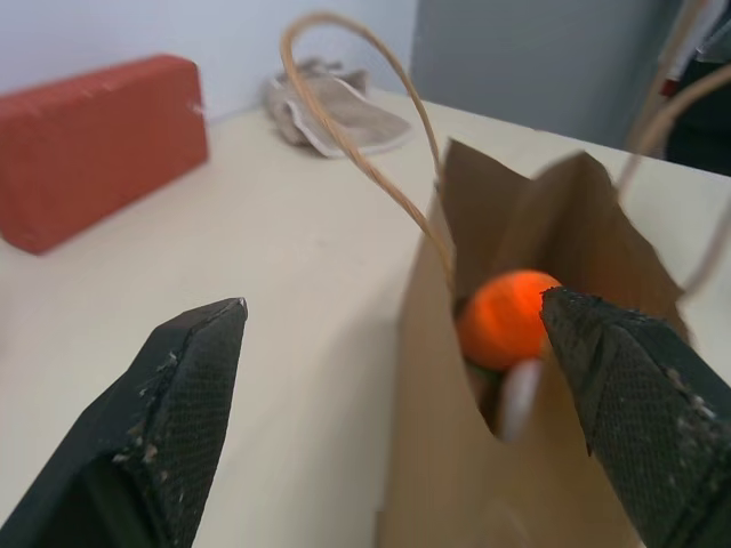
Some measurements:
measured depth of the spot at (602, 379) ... 3 in.
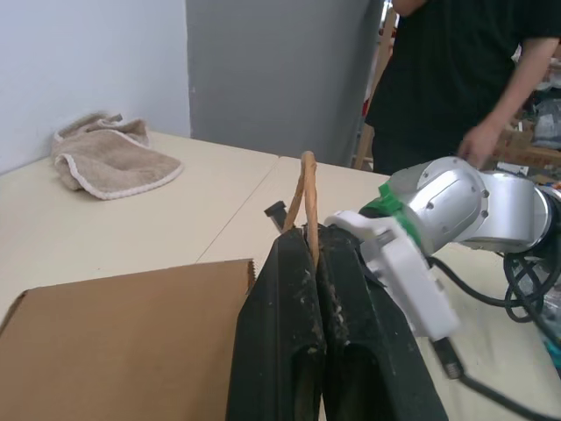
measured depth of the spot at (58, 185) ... 23 in.
